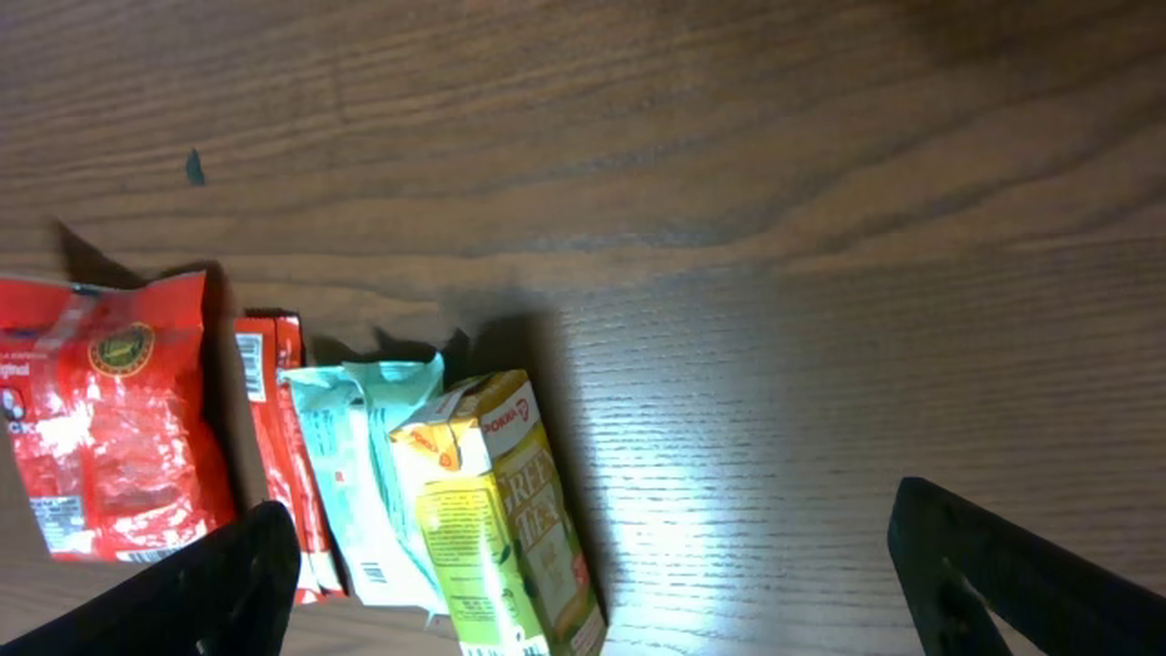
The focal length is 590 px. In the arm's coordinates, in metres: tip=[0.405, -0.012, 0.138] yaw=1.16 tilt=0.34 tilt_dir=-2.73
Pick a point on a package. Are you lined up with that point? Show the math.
Package: pixel (119, 456)
Spot straight below the gripper: (674, 343)
Error right in the image ≈ -0.258 m
Error up in the image ≈ -0.064 m
Image right, in the arm's axes = (cos(yaw), sin(yaw)) = (cos(1.16), sin(1.16)) = (0.399, 0.917)
Image up, in the arm's axes = (-sin(yaw), cos(yaw)) = (-0.917, 0.399)
Move = error right × image right + error up × image up = -0.258 × (0.399, 0.917) + (-0.064) × (-0.917, 0.399) = (-0.044, -0.262) m
Goal = tip + move = (0.405, -0.012) + (-0.044, -0.262) = (0.361, -0.274) m
Length of the move = √((-0.044)² + (-0.262)²) = 0.266 m
Lined up (within 0.02 m)? 0.266 ≥ 0.02, so no
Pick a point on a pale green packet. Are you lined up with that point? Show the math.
Pale green packet: pixel (341, 392)
Spot straight below the gripper: (674, 343)
Error right in the image ≈ -0.142 m
Error up in the image ≈ -0.027 m
Image right, in the arm's axes = (cos(yaw), sin(yaw)) = (cos(1.16), sin(1.16)) = (0.399, 0.917)
Image up, in the arm's axes = (-sin(yaw), cos(yaw)) = (-0.917, 0.399)
Move = error right × image right + error up × image up = -0.142 × (0.399, 0.917) + (-0.027) × (-0.917, 0.399) = (-0.032, -0.141) m
Goal = tip + move = (0.405, -0.012) + (-0.032, -0.141) = (0.373, -0.153) m
Length of the move = √((-0.032)² + (-0.141)²) = 0.145 m
Lined up (within 0.02 m)? 0.145 ≥ 0.02, so no
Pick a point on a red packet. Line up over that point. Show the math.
Red packet: pixel (268, 338)
Spot straight below the gripper: (674, 343)
Error right in the image ≈ -0.192 m
Error up in the image ≈ -0.008 m
Image right, in the arm's axes = (cos(yaw), sin(yaw)) = (cos(1.16), sin(1.16)) = (0.399, 0.917)
Image up, in the arm's axes = (-sin(yaw), cos(yaw)) = (-0.917, 0.399)
Move = error right × image right + error up × image up = -0.192 × (0.399, 0.917) + (-0.008) × (-0.917, 0.399) = (-0.069, -0.179) m
Goal = tip + move = (0.405, -0.012) + (-0.069, -0.179) = (0.336, -0.191) m
Length of the move = √((-0.069)² + (-0.179)²) = 0.192 m
Lined up already (within 0.02 m)? 0.192 ≥ 0.02, so no
